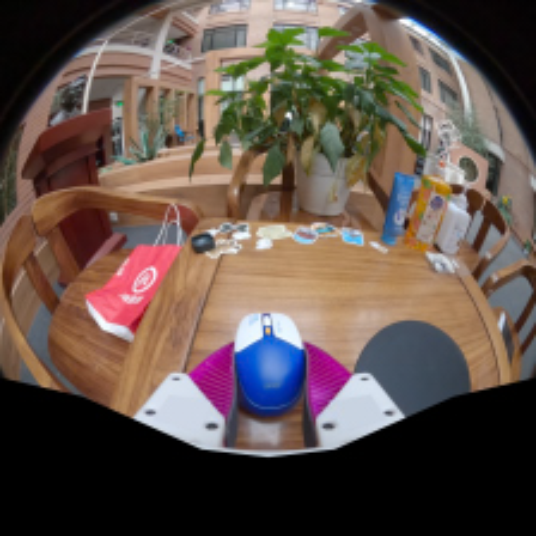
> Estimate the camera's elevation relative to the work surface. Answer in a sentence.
The camera is at 0.210 m.
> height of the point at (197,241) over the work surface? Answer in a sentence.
It's 0.017 m up.
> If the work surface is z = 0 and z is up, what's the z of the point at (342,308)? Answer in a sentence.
It's 0.000 m up.
